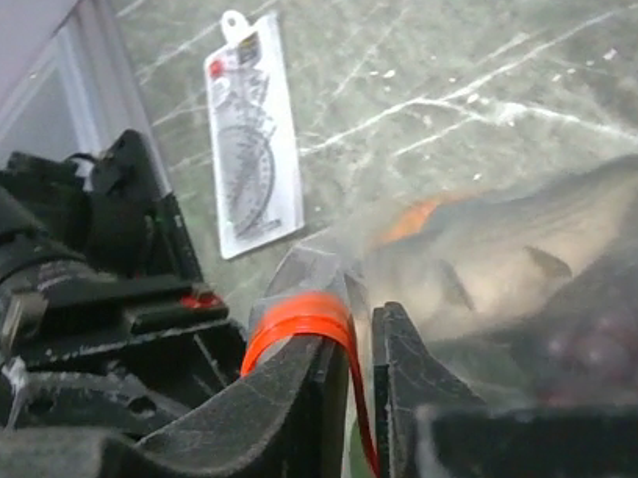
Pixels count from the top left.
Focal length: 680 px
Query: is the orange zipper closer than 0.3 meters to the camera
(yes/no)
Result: yes
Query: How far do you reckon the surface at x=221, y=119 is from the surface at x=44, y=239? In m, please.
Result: 0.27 meters
